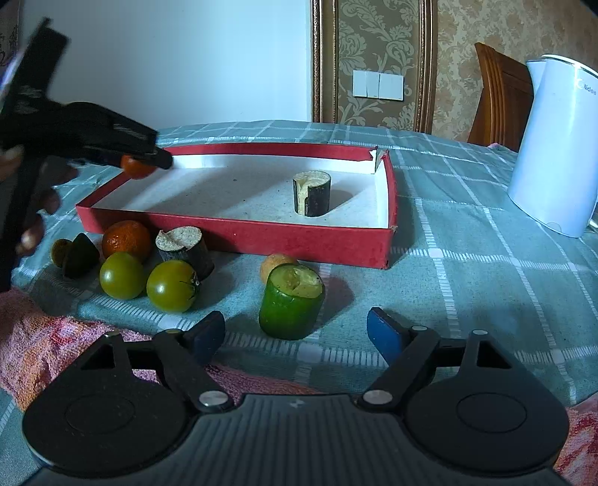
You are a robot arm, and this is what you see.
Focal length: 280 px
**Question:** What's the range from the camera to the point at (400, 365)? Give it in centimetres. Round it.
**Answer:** 7 cm.

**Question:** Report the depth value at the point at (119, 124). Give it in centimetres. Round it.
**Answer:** 14 cm.

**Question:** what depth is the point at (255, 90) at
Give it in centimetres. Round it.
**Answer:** 84 cm.

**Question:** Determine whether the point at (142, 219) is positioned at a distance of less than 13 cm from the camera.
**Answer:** No.

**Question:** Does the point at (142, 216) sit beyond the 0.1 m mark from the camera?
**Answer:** Yes.

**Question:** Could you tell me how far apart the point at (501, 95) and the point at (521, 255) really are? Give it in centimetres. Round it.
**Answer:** 93 cm.

